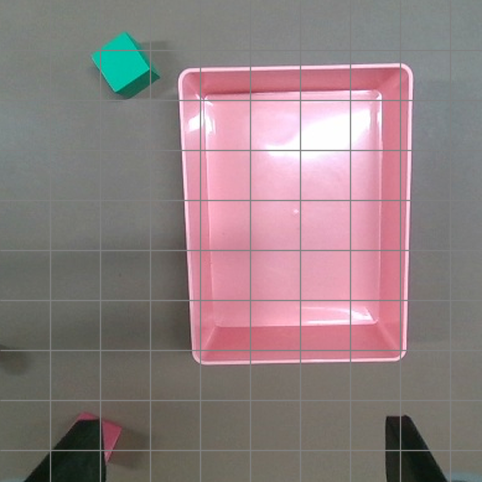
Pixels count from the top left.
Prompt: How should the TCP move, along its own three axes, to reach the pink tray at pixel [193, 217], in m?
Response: left 0.080 meters, up 0.052 meters and forward 0.393 meters

